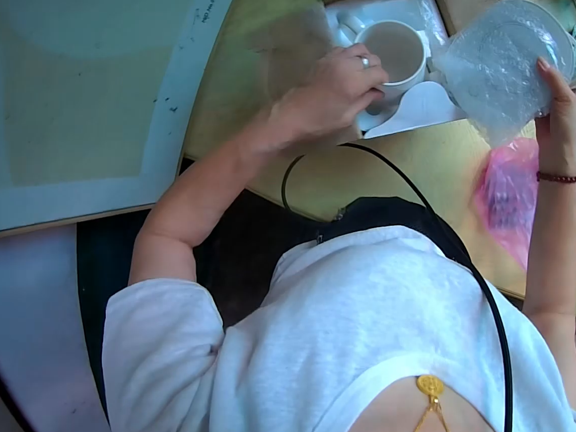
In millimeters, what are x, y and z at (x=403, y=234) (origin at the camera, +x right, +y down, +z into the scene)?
(133, 23, 344)

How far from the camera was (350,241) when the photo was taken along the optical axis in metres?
0.372

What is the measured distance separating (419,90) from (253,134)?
18.4cm

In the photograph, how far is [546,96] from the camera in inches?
8.85

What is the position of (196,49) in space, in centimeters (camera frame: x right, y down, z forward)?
(-18.6, -31.0, 51.7)

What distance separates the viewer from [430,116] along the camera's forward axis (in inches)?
12.08

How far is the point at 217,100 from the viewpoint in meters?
0.593

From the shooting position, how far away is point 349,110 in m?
0.277

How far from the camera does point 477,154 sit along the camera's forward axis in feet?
1.548

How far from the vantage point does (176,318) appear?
8.64 inches

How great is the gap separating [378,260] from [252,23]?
52.1cm

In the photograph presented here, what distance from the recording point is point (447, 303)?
0.737 ft

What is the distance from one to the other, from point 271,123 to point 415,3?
251 mm

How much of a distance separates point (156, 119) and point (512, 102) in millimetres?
569

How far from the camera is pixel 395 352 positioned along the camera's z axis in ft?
0.629

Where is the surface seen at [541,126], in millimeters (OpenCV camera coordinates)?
(278, -93, 248)

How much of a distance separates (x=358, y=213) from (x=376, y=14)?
264 mm
